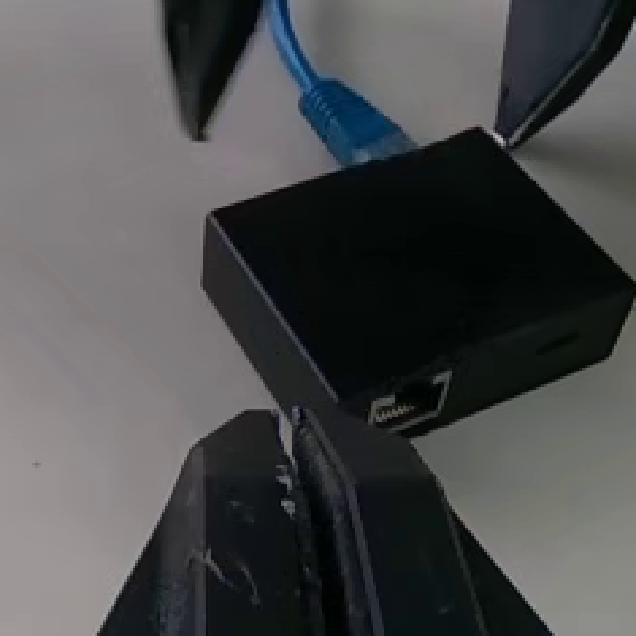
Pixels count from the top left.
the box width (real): 57 millimeters
